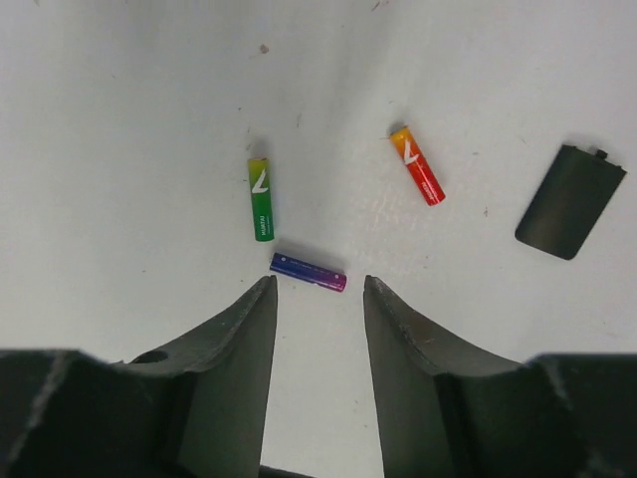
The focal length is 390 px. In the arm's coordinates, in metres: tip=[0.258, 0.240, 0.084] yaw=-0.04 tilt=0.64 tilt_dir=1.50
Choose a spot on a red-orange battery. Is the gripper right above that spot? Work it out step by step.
Red-orange battery: at (408, 148)
Spot straight below the gripper: (319, 241)
Gap right in the image ≈ 0.045 m
Gap up in the image ≈ 0.050 m
Image right, in the arm's axes = (cos(yaw), sin(yaw)) = (cos(-0.04), sin(-0.04)) = (0.999, -0.040)
Image up, in the arm's axes = (-sin(yaw), cos(yaw)) = (0.040, 0.999)
Move = gap right * image right + gap up * image up = 0.045 * (0.999, -0.040) + 0.050 * (0.040, 0.999) = (0.047, 0.048) m
Goal = tip + move = (0.258, 0.240) + (0.047, 0.048) = (0.305, 0.288) m
Distance to move = sqrt(0.047^2 + 0.048^2) = 0.067 m
Lined up (within 0.02 m)? 0.067 >= 0.02, so no
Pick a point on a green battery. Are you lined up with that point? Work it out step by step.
Green battery: at (257, 166)
Spot straight below the gripper: (319, 241)
Gap right in the image ≈ -0.031 m
Gap up in the image ≈ 0.042 m
Image right, in the arm's axes = (cos(yaw), sin(yaw)) = (cos(-0.04), sin(-0.04)) = (0.999, -0.040)
Image up, in the arm's axes = (-sin(yaw), cos(yaw)) = (0.040, 0.999)
Move = gap right * image right + gap up * image up = -0.031 * (0.999, -0.040) + 0.042 * (0.040, 0.999) = (-0.029, 0.043) m
Goal = tip + move = (0.258, 0.240) + (-0.029, 0.043) = (0.229, 0.283) m
Distance to move = sqrt((-0.029)^2 + 0.043^2) = 0.052 m
Lined up (within 0.02 m)? 0.052 >= 0.02, so no
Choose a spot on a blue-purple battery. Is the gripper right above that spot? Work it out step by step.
Blue-purple battery: at (284, 264)
Spot straight below the gripper: (319, 241)
Gap right in the image ≈ -0.020 m
Gap up in the image ≈ -0.011 m
Image right, in the arm's axes = (cos(yaw), sin(yaw)) = (cos(-0.04), sin(-0.04)) = (0.999, -0.040)
Image up, in the arm's axes = (-sin(yaw), cos(yaw)) = (0.040, 0.999)
Move = gap right * image right + gap up * image up = -0.020 * (0.999, -0.040) + (-0.011) * (0.040, 0.999) = (-0.020, -0.010) m
Goal = tip + move = (0.258, 0.240) + (-0.020, -0.010) = (0.238, 0.230) m
Distance to move = sqrt((-0.020)^2 + (-0.010)^2) = 0.022 m
Lined up (within 0.02 m)? 0.022 >= 0.02, so no
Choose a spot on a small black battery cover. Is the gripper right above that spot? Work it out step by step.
Small black battery cover: at (580, 183)
Spot straight below the gripper: (319, 241)
Gap right in the image ≈ 0.140 m
Gap up in the image ≈ 0.031 m
Image right, in the arm's axes = (cos(yaw), sin(yaw)) = (cos(-0.04), sin(-0.04)) = (0.999, -0.040)
Image up, in the arm's axes = (-sin(yaw), cos(yaw)) = (0.040, 0.999)
Move = gap right * image right + gap up * image up = 0.140 * (0.999, -0.040) + 0.031 * (0.040, 0.999) = (0.141, 0.025) m
Goal = tip + move = (0.258, 0.240) + (0.141, 0.025) = (0.399, 0.265) m
Distance to move = sqrt(0.141^2 + 0.025^2) = 0.143 m
Lined up (within 0.02 m)? 0.143 >= 0.02, so no
